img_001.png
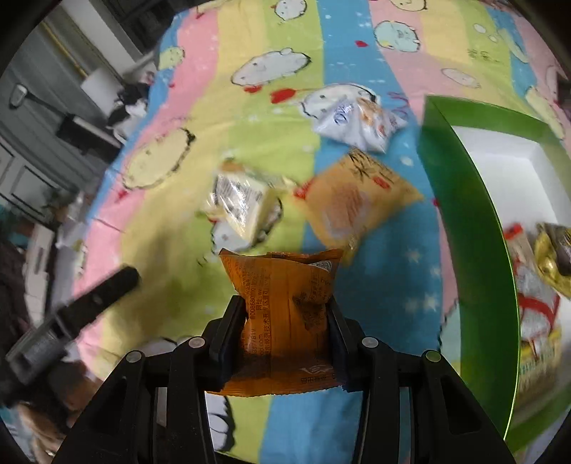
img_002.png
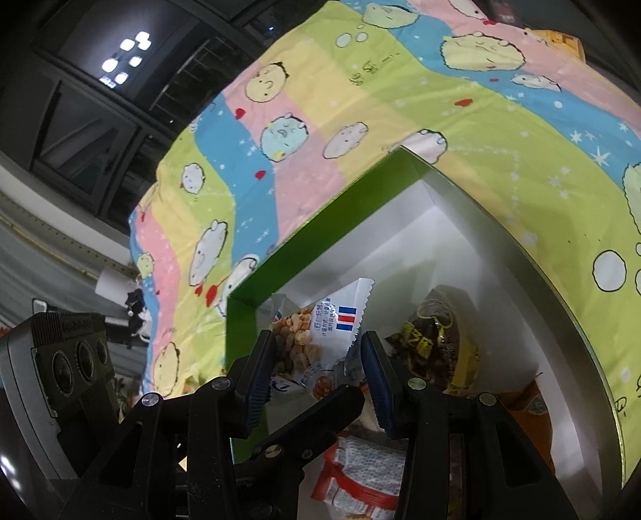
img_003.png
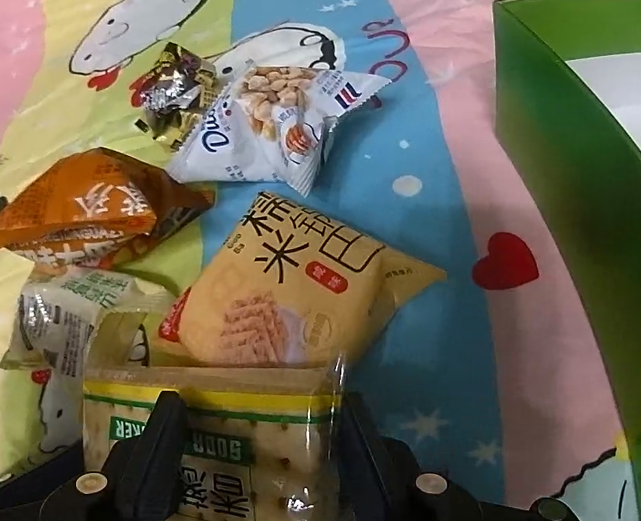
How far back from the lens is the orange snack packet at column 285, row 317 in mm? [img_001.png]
approx. 88 mm
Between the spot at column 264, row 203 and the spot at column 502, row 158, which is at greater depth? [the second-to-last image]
the spot at column 264, row 203
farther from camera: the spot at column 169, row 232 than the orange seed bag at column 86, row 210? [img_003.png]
yes
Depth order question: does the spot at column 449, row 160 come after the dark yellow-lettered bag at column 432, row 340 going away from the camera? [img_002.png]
yes
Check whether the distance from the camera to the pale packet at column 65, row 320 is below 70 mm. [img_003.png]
no
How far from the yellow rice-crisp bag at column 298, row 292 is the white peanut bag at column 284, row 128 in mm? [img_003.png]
approx. 64 mm
